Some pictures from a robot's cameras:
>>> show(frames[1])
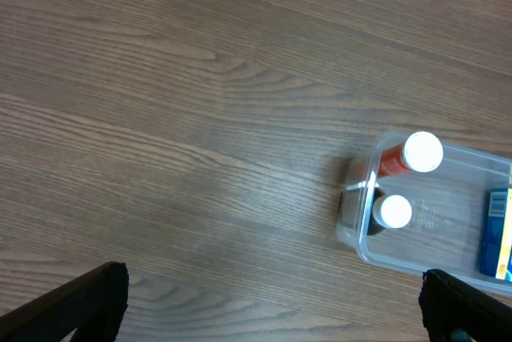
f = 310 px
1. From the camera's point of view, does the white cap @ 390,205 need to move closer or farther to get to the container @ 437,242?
Farther
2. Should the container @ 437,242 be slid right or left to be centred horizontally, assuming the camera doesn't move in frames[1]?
Left
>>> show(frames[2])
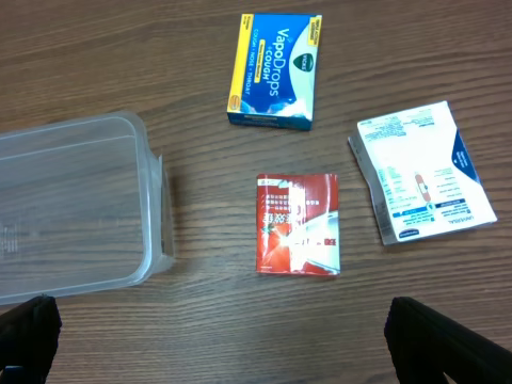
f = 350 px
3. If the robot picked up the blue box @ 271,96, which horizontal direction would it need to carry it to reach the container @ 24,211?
Left
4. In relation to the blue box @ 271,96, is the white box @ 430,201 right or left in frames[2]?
Right
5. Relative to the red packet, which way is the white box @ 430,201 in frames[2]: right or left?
Right
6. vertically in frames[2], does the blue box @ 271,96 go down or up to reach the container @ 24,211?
Down
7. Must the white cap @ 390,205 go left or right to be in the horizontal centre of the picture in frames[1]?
Left
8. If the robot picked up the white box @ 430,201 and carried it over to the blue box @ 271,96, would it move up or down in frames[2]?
Up
